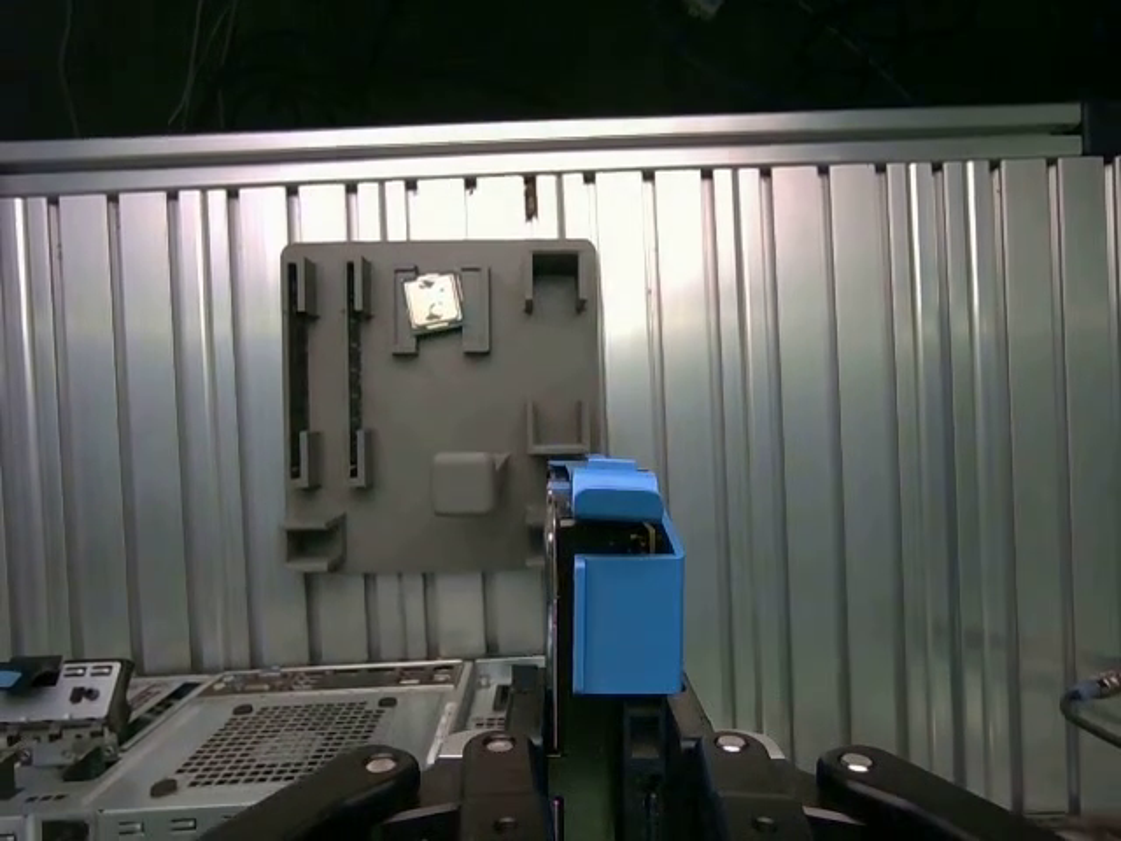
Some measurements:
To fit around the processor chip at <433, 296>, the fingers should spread 3.5 cm.
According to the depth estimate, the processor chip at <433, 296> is 44.2 cm from the camera.
